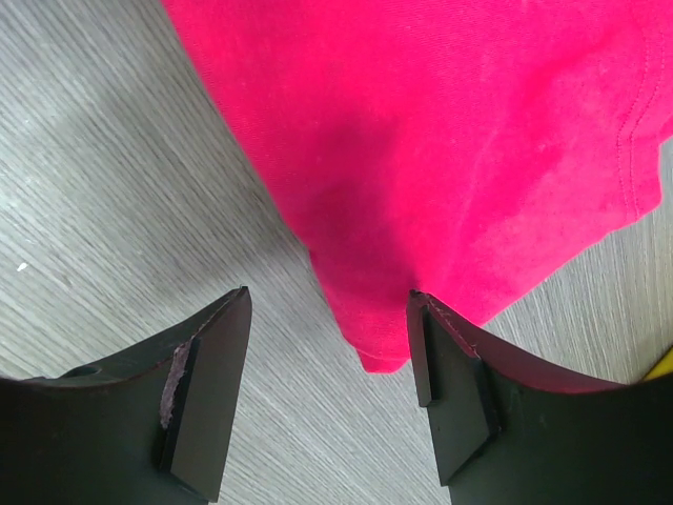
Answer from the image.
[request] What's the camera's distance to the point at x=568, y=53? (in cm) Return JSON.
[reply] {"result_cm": 16.4}
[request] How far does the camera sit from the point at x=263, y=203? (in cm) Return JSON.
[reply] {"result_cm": 16.4}
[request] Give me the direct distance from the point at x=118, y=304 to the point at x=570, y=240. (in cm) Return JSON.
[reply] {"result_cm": 20.0}
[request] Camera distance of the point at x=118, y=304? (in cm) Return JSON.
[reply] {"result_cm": 15.5}
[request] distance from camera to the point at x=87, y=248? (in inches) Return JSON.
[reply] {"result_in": 5.6}
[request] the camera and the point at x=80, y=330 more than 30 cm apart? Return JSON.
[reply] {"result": false}
